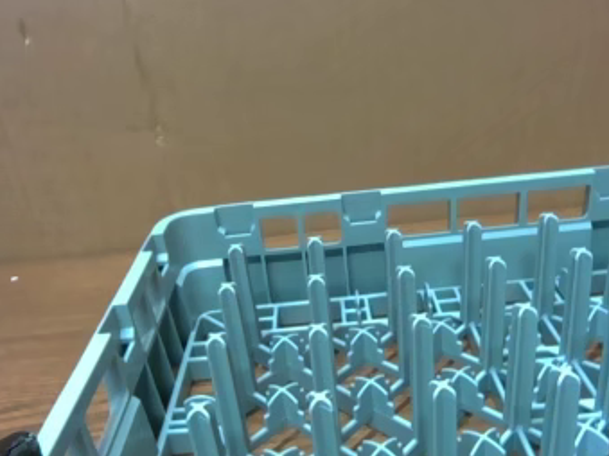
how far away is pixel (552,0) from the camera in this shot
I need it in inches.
About 21.5in

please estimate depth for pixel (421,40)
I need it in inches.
About 22.0in

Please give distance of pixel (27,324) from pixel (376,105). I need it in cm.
About 38.5cm

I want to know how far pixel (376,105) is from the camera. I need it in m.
About 0.584m

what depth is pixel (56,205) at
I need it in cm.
About 62.6cm

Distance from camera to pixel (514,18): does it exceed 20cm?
Yep

